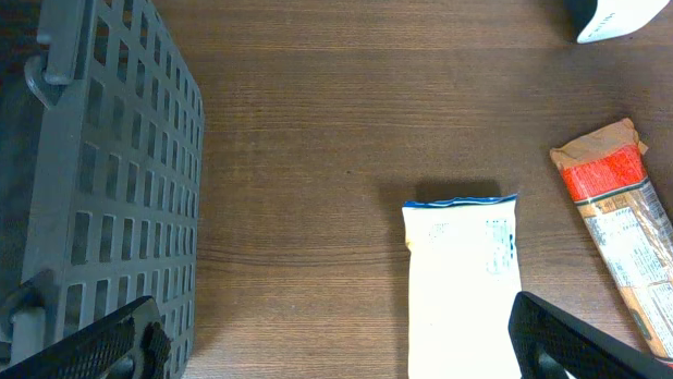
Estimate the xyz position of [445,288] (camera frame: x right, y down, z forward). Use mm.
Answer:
(117, 105, 376)

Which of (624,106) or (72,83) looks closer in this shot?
(72,83)

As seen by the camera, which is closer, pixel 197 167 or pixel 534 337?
pixel 534 337

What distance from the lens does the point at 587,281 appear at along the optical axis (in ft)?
1.32

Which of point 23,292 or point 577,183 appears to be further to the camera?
point 577,183

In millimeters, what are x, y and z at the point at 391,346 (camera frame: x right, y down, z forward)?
(62, 177, 395)

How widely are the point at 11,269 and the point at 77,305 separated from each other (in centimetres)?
32.4

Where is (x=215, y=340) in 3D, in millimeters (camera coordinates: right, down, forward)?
(-137, 170, 398)

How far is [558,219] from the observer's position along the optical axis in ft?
1.36

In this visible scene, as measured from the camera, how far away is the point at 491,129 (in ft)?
1.43

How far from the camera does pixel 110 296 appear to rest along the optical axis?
0.21m

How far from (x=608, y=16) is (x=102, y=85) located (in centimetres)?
51.6

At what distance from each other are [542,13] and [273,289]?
492 mm

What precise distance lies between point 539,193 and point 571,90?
5.59 inches

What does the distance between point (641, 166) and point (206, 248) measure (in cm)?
51.0

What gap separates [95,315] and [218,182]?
0.799ft

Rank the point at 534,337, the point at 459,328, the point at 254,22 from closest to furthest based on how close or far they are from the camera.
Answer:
1. the point at 534,337
2. the point at 459,328
3. the point at 254,22

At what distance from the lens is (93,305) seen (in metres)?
0.19

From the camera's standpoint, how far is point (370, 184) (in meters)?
0.43

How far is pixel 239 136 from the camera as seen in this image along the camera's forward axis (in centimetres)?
43.8

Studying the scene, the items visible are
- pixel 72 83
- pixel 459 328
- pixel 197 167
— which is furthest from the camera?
pixel 197 167

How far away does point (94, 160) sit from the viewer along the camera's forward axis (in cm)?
19.6

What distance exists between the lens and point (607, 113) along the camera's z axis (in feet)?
1.43
